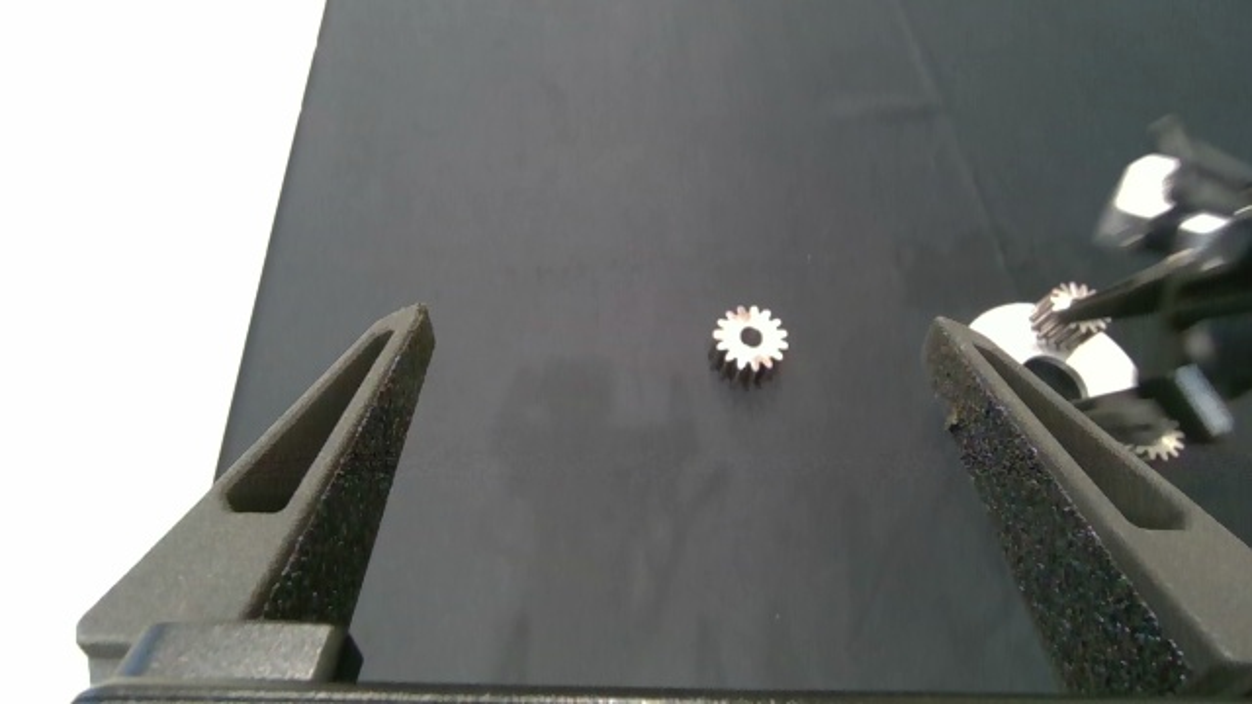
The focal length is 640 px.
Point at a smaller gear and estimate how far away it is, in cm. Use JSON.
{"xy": [750, 335], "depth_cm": 44.3}
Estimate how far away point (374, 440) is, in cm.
9.5
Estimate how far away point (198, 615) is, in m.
0.064
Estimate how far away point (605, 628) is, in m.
0.377
